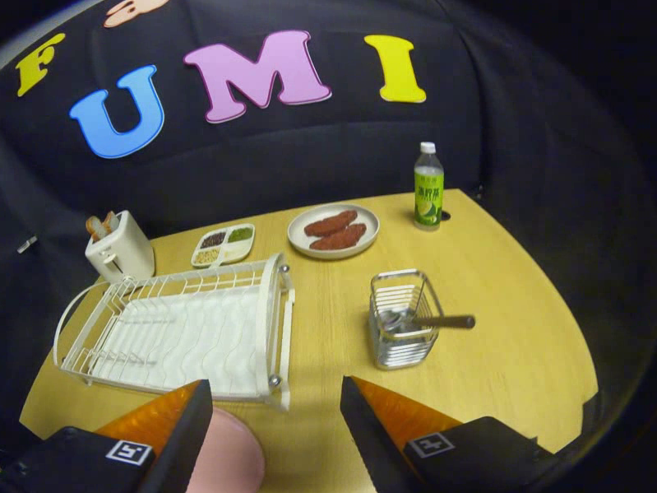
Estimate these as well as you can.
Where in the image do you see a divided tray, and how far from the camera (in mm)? column 225, row 245, 621 millimetres
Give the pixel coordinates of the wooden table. column 483, row 258
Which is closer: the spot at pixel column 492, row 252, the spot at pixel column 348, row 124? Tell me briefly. Closer: the spot at pixel column 492, row 252
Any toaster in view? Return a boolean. True
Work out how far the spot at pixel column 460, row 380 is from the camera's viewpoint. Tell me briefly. 277 millimetres from the camera.
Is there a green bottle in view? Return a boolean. True
